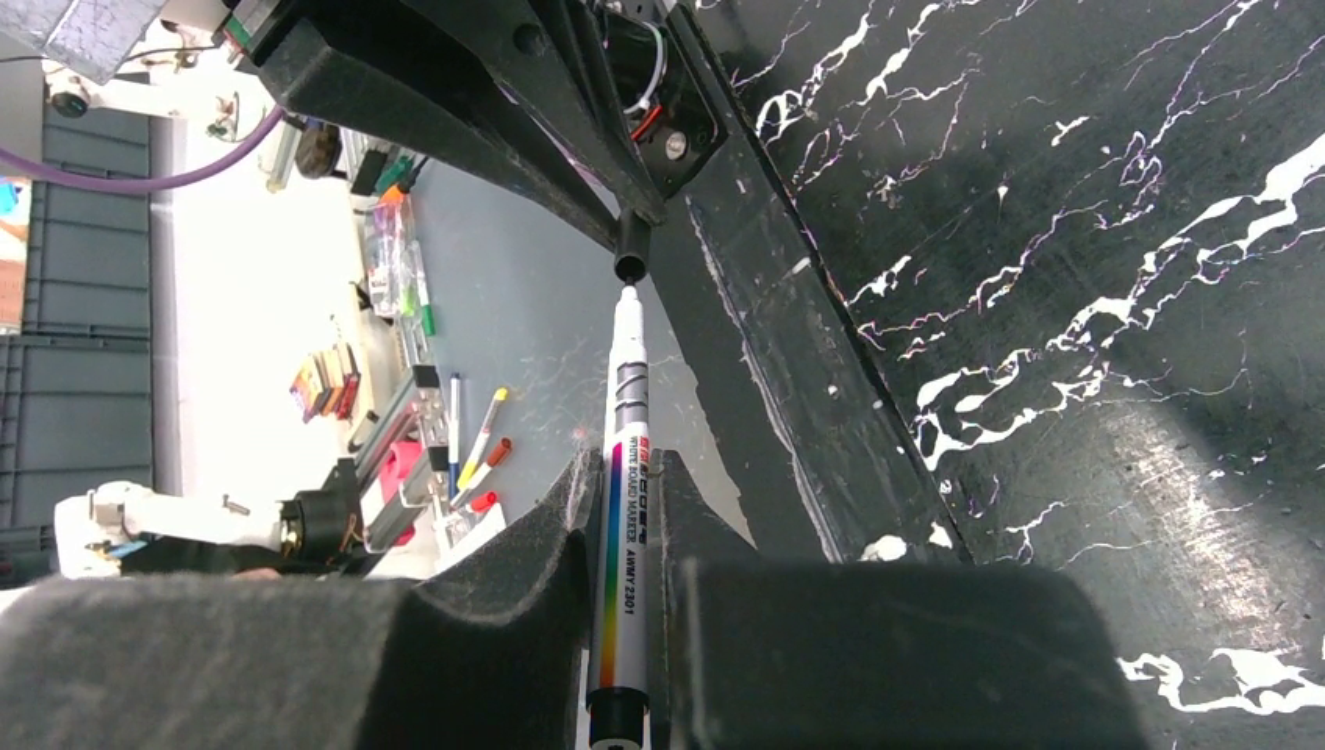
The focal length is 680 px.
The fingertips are 22.8 cm off the table.
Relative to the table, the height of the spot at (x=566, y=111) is 21.5 cm.
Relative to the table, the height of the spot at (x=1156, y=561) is 0.0 cm.
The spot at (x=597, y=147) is 20.2 cm above the table.
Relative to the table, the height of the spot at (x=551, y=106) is 22.0 cm.
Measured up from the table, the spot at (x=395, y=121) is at 25.7 cm.
